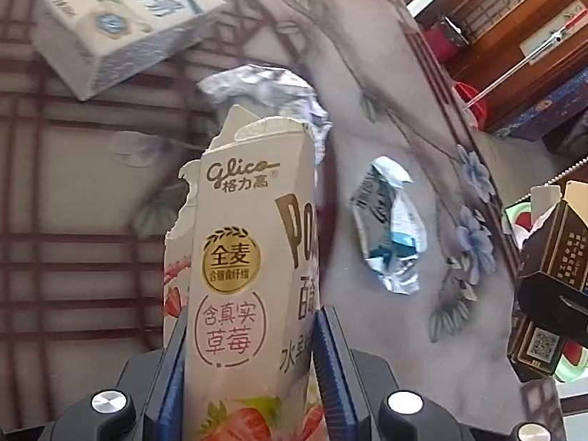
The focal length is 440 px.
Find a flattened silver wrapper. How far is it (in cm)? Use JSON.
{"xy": [390, 232], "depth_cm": 25.9}
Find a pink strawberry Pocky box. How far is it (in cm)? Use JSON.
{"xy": [231, 274], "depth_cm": 8.9}
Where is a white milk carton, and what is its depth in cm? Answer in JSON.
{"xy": [125, 26], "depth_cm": 21.0}
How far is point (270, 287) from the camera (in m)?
0.088
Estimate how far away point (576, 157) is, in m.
3.090
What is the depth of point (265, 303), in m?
0.087
